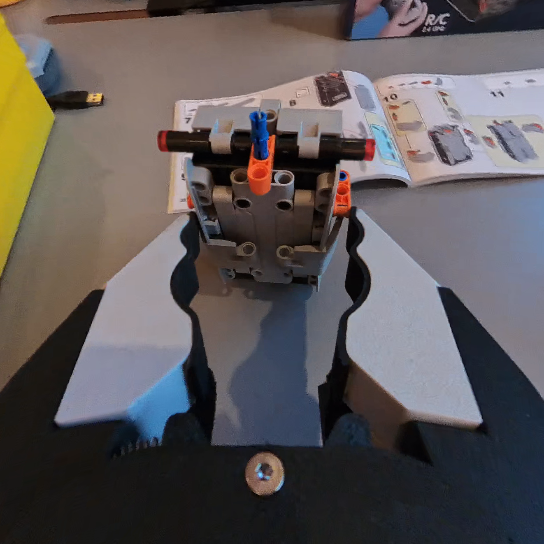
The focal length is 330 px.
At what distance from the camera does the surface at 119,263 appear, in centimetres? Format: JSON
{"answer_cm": 22.4}
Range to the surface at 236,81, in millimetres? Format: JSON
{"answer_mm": 305}
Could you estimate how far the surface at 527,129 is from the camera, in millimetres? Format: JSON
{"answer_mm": 260}
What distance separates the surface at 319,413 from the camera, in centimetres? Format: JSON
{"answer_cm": 18.1}
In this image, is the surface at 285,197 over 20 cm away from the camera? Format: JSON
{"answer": false}
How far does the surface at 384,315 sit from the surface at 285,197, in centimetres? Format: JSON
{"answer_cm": 5.8}
